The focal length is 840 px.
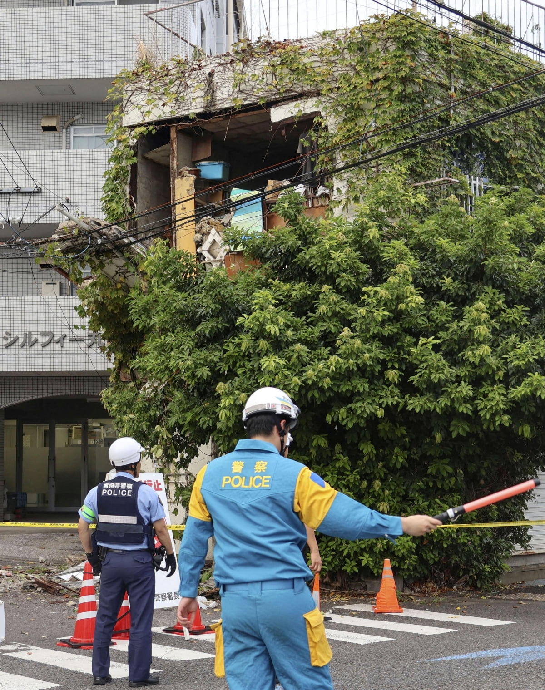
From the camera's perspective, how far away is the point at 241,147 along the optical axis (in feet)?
57.0

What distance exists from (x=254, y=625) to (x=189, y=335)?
7.48 meters

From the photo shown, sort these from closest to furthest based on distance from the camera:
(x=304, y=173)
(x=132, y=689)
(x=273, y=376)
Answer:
(x=132, y=689) → (x=273, y=376) → (x=304, y=173)

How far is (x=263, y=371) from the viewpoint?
33.0ft

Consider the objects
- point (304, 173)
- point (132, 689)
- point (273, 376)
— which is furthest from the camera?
point (304, 173)

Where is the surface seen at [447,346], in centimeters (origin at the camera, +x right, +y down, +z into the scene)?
(213, 2, 1024)

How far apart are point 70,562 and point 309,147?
8.23 metres

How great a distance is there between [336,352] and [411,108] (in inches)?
207

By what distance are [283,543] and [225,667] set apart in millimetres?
645

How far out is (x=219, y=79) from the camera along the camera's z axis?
50.9 feet

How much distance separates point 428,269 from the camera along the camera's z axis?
431 inches

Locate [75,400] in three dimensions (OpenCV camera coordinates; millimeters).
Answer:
(-5774, 1628, 24672)

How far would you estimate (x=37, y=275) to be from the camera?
72.2 ft

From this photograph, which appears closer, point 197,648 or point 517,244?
point 197,648

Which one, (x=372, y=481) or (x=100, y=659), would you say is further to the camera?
(x=372, y=481)

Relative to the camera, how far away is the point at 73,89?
2120 cm

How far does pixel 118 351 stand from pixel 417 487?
22.9ft

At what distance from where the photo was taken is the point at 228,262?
47.6 ft

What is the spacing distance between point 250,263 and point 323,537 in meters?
4.13

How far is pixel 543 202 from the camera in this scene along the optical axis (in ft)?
40.7

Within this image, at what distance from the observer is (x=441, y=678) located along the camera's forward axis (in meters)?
6.81

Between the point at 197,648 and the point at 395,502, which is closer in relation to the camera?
the point at 197,648

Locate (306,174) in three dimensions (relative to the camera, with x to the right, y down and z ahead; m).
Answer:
(0.57, -2.87, 14.17)
